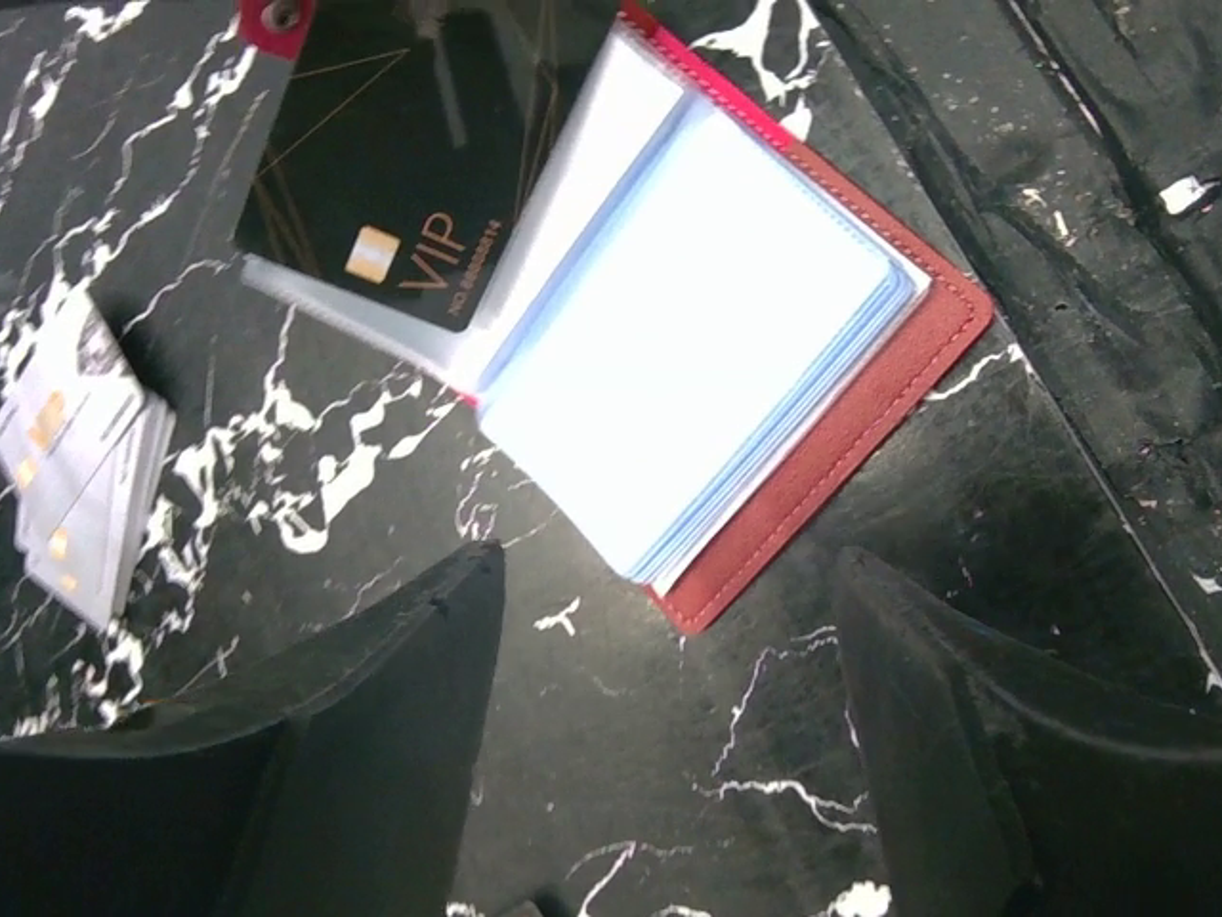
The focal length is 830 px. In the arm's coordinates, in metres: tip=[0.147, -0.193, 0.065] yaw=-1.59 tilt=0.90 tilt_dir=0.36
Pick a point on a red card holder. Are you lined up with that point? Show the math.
Red card holder: at (948, 319)
Going straight down, the gripper lands at: (753, 530)
Offset right in the image: about 0.042 m
Offset up in the image: about 0.047 m
Image right, in the arm's axes = (cos(yaw), sin(yaw)) = (cos(-1.59), sin(-1.59)) = (-0.019, -1.000)
Image up, in the arm's axes = (-sin(yaw), cos(yaw)) = (1.000, -0.019)
Move = offset right * image right + offset up * image up = 0.042 * (-0.019, -1.000) + 0.047 * (1.000, -0.019) = (0.046, -0.043) m
Goal = tip + move = (0.147, -0.193) + (0.046, -0.043) = (0.193, -0.236) m
Length of the move = sqrt(0.046^2 + (-0.043)^2) = 0.063 m
Lined up (within 0.02 m)? 0.063 >= 0.02, so no
